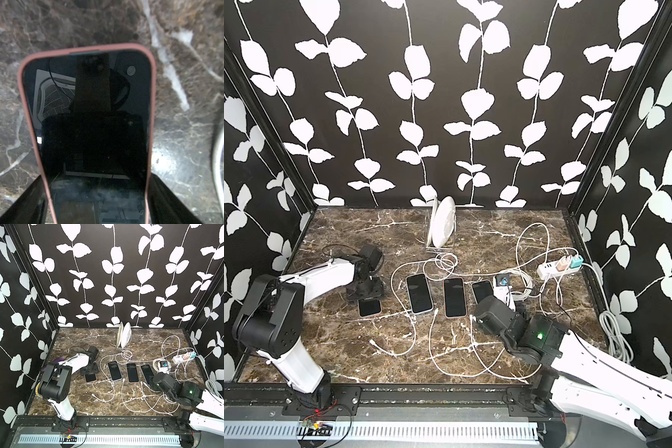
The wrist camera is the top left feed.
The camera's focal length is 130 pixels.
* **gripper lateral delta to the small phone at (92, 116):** 0.4 cm to the left
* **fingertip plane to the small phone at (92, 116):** 1.1 cm
